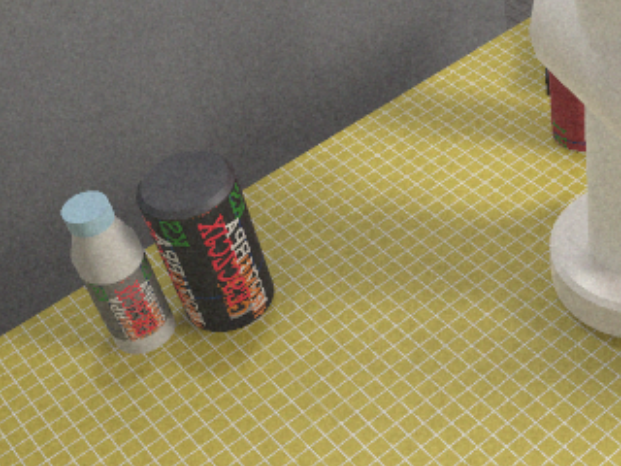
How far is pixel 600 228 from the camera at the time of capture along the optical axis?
702 millimetres

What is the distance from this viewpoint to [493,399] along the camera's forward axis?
710mm

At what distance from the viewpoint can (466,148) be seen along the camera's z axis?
89.1cm

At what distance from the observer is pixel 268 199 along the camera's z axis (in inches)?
35.21

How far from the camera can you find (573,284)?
72.1cm

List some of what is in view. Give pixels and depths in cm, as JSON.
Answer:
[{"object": "bottle", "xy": [117, 274], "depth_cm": 74.9}]

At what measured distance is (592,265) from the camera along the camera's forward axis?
72.7 cm

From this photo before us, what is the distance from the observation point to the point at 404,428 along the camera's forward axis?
2.327 ft
